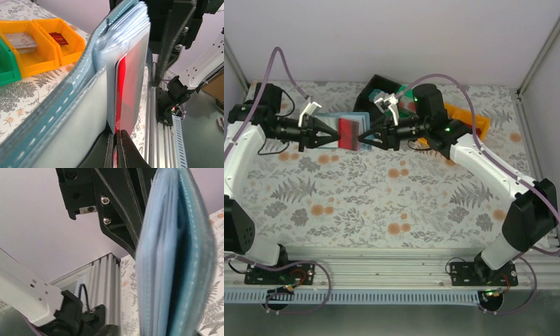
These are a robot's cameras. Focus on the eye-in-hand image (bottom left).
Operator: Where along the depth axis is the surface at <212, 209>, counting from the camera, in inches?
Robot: 25.4
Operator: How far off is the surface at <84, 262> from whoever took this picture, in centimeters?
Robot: 79.3
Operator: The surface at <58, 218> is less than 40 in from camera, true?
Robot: yes
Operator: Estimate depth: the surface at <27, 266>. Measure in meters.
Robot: 0.816
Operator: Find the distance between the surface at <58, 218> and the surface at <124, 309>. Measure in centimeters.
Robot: 33.1
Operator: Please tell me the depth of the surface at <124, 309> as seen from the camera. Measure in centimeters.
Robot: 55.3
